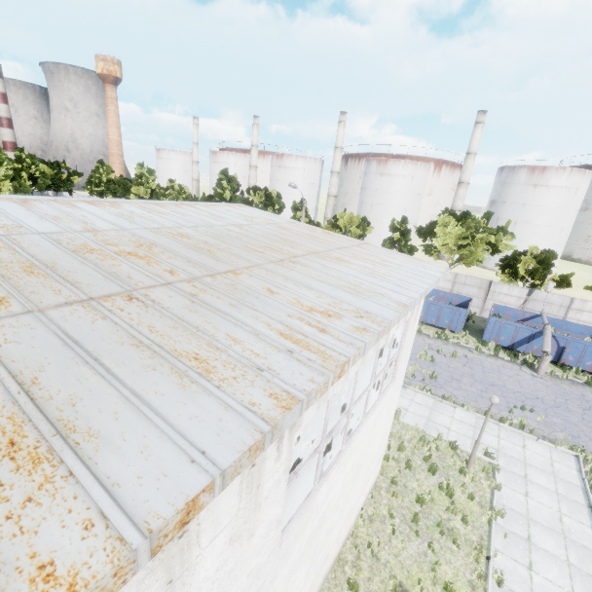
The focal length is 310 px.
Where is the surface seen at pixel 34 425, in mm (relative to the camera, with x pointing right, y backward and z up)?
(-1693, -2004, -836)

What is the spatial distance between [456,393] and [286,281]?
639 inches

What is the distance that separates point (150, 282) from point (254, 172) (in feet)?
269

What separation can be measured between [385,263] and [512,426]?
43.1 feet

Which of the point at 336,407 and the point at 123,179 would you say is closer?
the point at 336,407

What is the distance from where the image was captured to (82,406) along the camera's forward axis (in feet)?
7.24

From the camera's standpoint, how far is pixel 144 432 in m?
2.11

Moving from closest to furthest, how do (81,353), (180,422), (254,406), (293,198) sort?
(180,422), (254,406), (81,353), (293,198)

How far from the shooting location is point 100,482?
5.76 ft

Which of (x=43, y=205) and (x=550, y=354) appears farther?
(x=550, y=354)

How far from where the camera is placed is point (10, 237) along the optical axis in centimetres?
487

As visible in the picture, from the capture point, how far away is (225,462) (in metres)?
2.02

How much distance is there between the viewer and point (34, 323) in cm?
298

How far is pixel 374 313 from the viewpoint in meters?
4.90

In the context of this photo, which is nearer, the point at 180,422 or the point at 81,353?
the point at 180,422

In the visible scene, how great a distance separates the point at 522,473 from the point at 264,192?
4240cm

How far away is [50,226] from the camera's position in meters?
5.72

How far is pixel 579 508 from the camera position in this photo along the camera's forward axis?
37.1ft

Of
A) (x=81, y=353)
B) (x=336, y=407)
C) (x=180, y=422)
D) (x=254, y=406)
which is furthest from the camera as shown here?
(x=336, y=407)

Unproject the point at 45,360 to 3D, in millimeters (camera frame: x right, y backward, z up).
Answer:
(-2063, -2554, -533)

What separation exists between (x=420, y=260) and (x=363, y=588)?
9.25 m

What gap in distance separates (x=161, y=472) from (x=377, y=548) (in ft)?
34.0

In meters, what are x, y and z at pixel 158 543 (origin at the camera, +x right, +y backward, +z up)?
(-0.73, -1.63, -1.31)
